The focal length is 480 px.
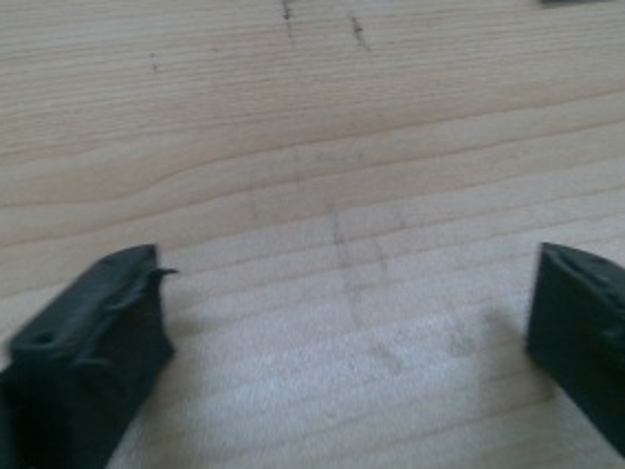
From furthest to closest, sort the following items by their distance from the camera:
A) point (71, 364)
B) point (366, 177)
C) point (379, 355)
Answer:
1. point (366, 177)
2. point (379, 355)
3. point (71, 364)

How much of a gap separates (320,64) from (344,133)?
2.6 cm

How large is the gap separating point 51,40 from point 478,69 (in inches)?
5.09

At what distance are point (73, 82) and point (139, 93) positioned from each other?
0.78 inches

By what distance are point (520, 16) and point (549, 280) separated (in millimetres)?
110

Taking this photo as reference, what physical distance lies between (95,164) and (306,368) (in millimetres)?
76

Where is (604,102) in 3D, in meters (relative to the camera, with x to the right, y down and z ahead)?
(0.085, -0.039, 0.142)

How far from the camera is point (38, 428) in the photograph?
61 millimetres

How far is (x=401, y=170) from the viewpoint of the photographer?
127 millimetres

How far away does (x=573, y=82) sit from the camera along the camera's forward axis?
14.5 cm

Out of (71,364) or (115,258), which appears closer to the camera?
(71,364)

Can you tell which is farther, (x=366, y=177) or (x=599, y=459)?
(x=366, y=177)

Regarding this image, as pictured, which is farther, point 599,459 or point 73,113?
point 73,113

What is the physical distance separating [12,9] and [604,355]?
18.2 centimetres

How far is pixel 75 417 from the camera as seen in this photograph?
6.1 cm

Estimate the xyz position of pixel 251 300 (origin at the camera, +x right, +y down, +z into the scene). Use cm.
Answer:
(-1.4, 1.5, 10.8)

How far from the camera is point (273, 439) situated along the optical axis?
0.095 m

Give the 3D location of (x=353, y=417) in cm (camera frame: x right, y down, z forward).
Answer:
(0.8, 3.8, 9.7)

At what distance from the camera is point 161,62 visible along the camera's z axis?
14.1 centimetres

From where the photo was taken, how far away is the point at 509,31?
155mm

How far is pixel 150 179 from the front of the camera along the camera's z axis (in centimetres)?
12.2

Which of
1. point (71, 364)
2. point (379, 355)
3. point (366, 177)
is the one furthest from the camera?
point (366, 177)

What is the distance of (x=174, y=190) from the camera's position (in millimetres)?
120
